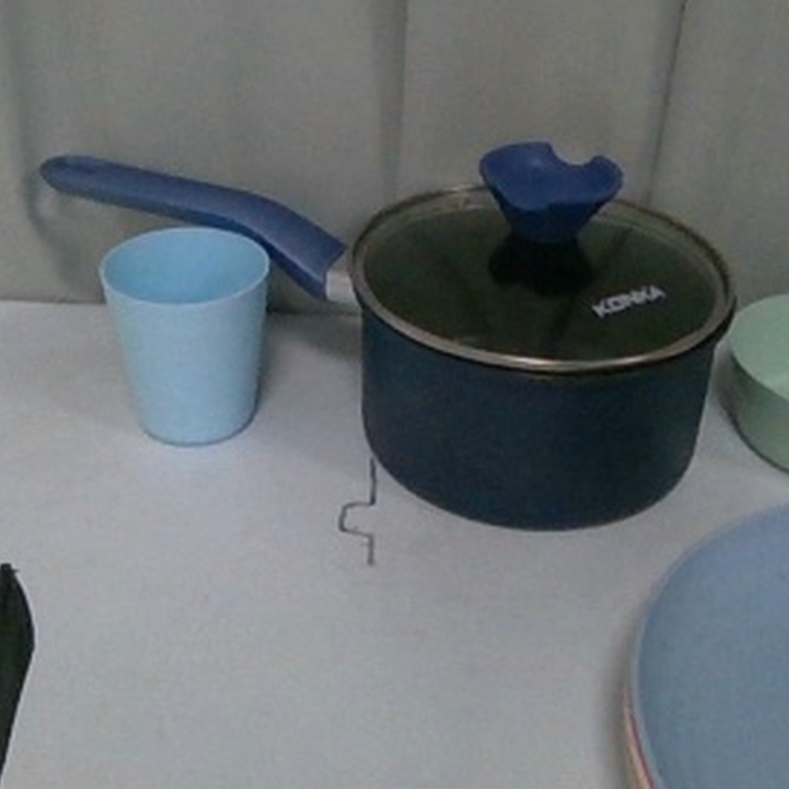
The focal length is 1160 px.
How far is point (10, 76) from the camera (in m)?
0.56
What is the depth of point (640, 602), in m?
0.47
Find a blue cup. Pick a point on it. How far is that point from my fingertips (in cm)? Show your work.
Where the fingertips would meet: pixel (471, 578), depth ≈ 10.2 cm
Blue cup: pixel (206, 377), depth ≈ 52.5 cm
Ahead = object depth - fingertip depth = 52.5 - 10.2 = 42.3 cm
Right of the fingertips ≈ -8.3 cm
Down from the fingertips ≈ -0.2 cm
Total distance = sqrt(ahead^2 + right^2 + down^2) = sqrt(42.3^2 + (-8.3)^2 + (-0.2)^2) = 43.1 cm
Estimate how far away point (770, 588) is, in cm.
44.1
